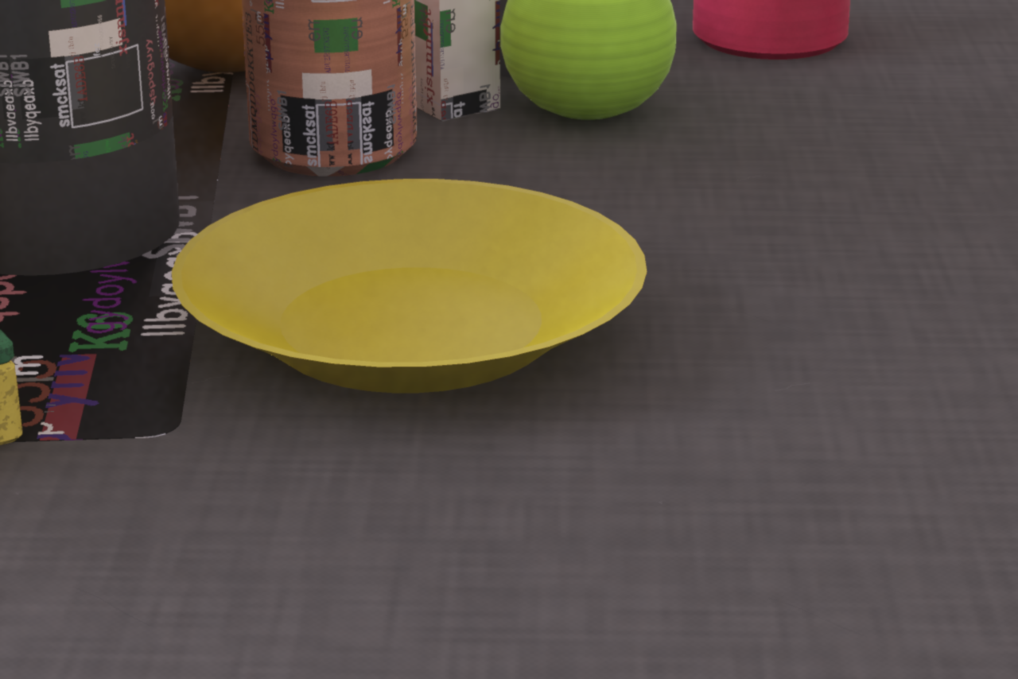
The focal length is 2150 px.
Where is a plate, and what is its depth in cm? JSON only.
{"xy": [409, 280], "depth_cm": 70.7}
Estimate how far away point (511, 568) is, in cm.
55.0
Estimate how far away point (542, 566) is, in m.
0.551
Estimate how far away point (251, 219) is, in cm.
70.9
